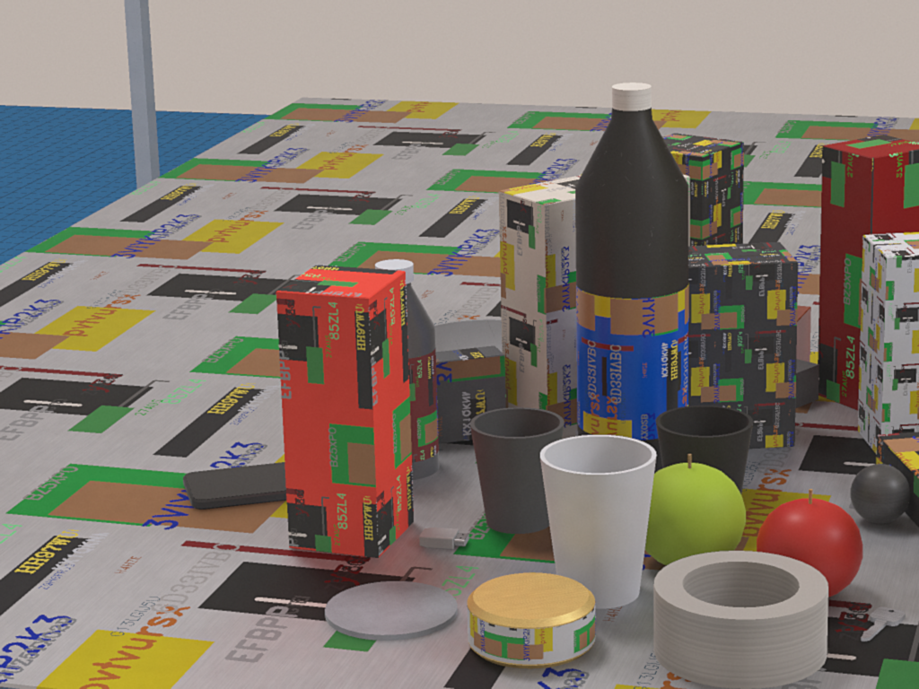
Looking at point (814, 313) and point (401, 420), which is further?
point (814, 313)

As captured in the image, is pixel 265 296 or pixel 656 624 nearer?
pixel 656 624

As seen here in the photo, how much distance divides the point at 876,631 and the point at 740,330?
0.383 metres

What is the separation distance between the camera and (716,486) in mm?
1627

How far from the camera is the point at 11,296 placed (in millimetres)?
2389

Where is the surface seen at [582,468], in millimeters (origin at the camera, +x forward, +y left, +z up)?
(1628, -86, -88)

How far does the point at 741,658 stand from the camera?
1.463 meters

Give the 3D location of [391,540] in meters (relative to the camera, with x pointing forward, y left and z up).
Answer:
(1.713, 0.050, -0.145)

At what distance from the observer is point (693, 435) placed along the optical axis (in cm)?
169.8

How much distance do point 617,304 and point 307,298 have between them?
0.856ft

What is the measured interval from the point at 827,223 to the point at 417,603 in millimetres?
574

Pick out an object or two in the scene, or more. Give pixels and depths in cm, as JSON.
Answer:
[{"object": "box", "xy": [345, 409], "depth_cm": 166.3}]

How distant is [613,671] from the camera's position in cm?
149.8

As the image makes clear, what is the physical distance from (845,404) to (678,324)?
0.871ft

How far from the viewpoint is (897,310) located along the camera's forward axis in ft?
5.984

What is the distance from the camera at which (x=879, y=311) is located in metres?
1.838

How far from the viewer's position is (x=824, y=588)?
1499mm

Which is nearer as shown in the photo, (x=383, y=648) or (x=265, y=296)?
(x=383, y=648)
